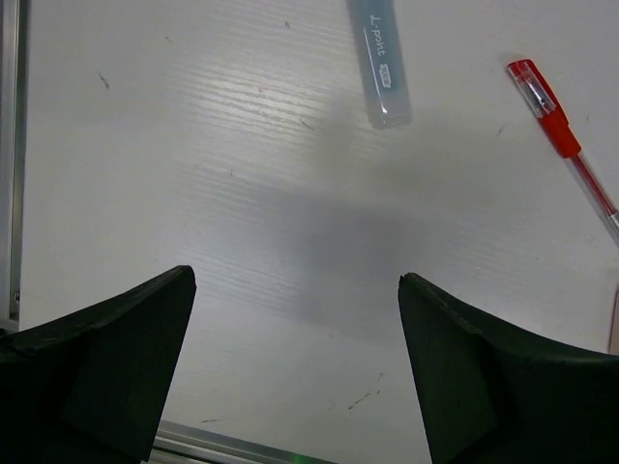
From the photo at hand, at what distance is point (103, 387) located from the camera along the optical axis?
0.283 ft

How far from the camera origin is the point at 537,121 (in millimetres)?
225

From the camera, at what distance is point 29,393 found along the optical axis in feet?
0.208

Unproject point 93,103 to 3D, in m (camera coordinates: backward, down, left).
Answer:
(-0.238, -0.083, 0.137)

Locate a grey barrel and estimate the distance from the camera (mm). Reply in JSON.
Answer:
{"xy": [379, 63], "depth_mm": 222}

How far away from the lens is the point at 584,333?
0.259 m

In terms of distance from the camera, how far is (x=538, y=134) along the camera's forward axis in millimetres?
227

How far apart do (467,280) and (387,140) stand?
10.8cm

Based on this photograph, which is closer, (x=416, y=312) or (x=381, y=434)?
(x=416, y=312)

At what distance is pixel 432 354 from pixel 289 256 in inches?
6.19

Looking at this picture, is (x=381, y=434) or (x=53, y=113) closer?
(x=53, y=113)

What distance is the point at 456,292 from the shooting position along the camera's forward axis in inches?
10.12

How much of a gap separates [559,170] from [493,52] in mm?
82

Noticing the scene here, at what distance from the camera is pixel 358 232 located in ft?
0.820

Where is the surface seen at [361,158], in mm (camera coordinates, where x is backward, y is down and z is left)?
(-237, -48, -32)

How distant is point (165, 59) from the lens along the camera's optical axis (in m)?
0.228

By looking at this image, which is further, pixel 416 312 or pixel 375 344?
pixel 375 344

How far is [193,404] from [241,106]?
22.6 centimetres
